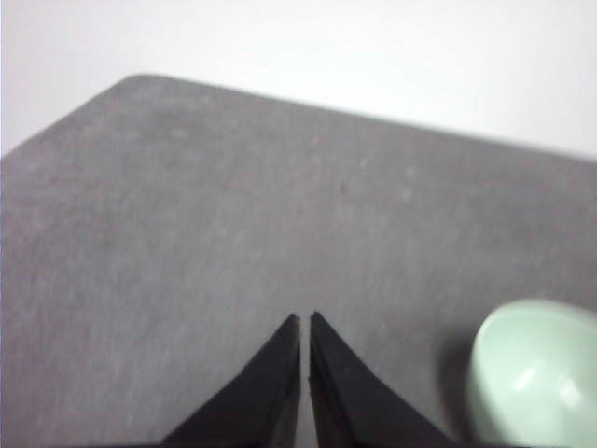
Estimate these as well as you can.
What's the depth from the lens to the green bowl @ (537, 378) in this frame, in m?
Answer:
0.294m
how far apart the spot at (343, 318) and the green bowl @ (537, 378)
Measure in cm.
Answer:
13.9cm
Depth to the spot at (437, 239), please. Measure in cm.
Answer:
44.2cm
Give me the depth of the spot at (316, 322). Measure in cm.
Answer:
11.5cm
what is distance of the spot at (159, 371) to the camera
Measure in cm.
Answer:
25.6cm
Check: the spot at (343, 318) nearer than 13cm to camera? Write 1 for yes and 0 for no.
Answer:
0
